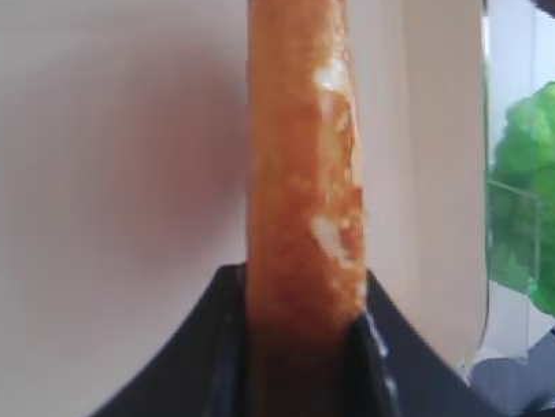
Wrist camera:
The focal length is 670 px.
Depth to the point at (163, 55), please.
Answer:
15.6 cm
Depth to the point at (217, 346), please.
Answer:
9.0 cm
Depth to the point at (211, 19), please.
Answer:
16.1 cm
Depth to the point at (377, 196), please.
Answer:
22.6 cm
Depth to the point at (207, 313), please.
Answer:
9.9 cm
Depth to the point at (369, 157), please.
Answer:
21.7 cm
